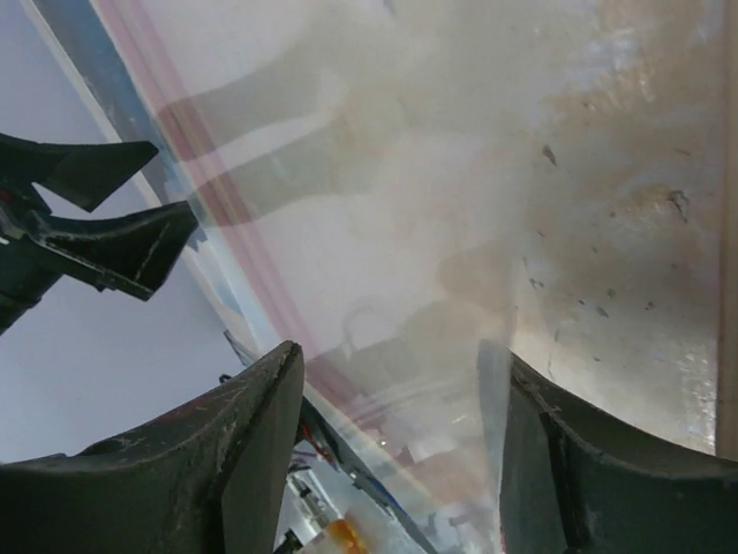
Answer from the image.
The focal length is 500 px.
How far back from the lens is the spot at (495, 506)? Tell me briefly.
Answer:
From where the picture was taken, the spot at (495, 506) is about 26.6 cm away.
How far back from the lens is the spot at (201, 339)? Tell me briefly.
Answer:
From where the picture was taken, the spot at (201, 339) is about 89.6 cm away.
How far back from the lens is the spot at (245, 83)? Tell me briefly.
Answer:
From where the picture was taken, the spot at (245, 83) is about 22.7 cm away.
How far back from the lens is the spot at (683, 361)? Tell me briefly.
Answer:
From where the picture was taken, the spot at (683, 361) is about 10.9 cm away.
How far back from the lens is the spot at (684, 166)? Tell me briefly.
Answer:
From where the picture was taken, the spot at (684, 166) is about 8.6 cm away.
